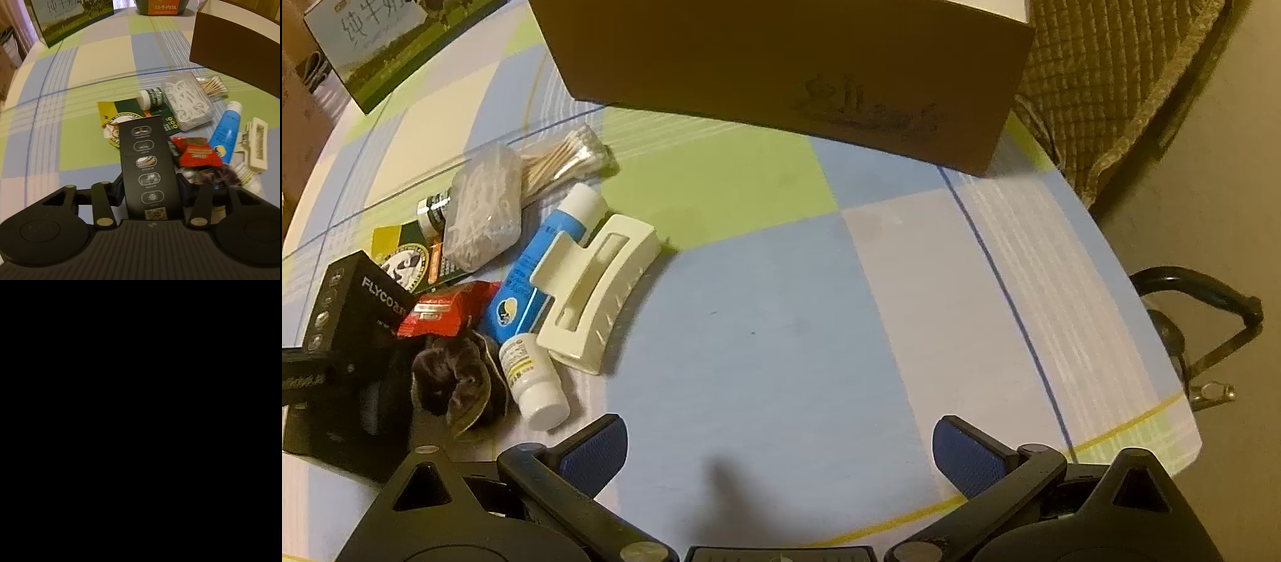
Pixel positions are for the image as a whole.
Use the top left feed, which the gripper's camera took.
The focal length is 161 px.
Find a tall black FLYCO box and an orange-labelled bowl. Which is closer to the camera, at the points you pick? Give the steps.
Tall black FLYCO box: pixel (146, 159), depth: about 13.2 cm
Orange-labelled bowl: pixel (161, 8), depth: about 40.4 cm
Depths: 13.2 < 40.4
Closer to the camera: tall black FLYCO box
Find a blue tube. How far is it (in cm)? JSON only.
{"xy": [226, 131], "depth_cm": 21.7}
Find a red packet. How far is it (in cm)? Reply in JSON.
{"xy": [196, 153], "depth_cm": 18.0}
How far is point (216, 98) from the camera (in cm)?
27.1
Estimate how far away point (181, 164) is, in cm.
17.3
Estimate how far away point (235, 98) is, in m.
0.27
